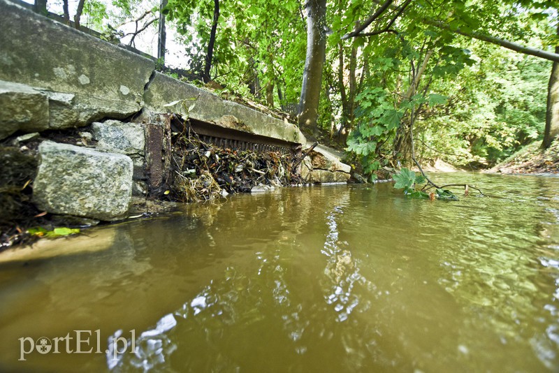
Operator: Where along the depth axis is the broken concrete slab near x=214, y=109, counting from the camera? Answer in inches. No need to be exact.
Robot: 85in
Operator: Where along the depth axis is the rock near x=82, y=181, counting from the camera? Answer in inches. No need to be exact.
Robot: 47in
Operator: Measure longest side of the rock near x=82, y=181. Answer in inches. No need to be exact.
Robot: 17in
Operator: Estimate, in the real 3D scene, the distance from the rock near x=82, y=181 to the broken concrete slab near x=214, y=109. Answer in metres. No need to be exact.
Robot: 1.20m
